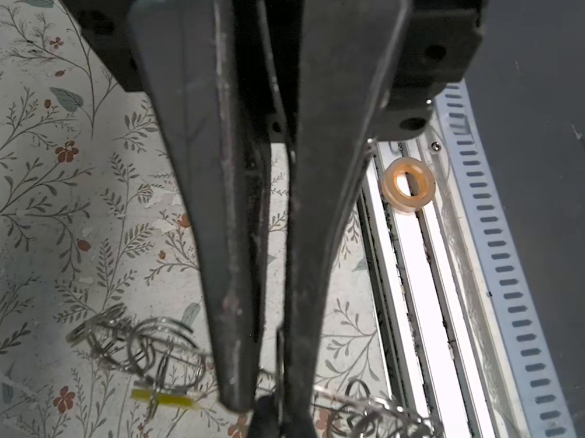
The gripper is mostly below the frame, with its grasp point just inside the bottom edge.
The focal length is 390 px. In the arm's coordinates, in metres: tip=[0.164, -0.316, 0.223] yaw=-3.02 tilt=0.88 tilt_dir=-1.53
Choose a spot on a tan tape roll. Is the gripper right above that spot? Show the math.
Tan tape roll: pixel (408, 202)
Spot straight below the gripper: (246, 392)
Gap right in the image ≈ 0.141 m
Gap up in the image ≈ 0.144 m
Image right, in the arm's axes = (cos(yaw), sin(yaw)) = (cos(-3.02), sin(-3.02)) = (-0.993, -0.121)
Image up, in the arm's axes = (-sin(yaw), cos(yaw)) = (0.121, -0.993)
Move = gap right × image right + gap up × image up = 0.141 × (-0.993, -0.121) + 0.144 × (0.121, -0.993) = (-0.123, -0.160) m
Target = tip + move = (0.164, -0.316) + (-0.123, -0.160) = (0.041, -0.476) m
Distance to move = √((-0.123)² + (-0.160)²) = 0.202 m
Lined up (within 0.02 m)? 0.202 ≥ 0.02, so no
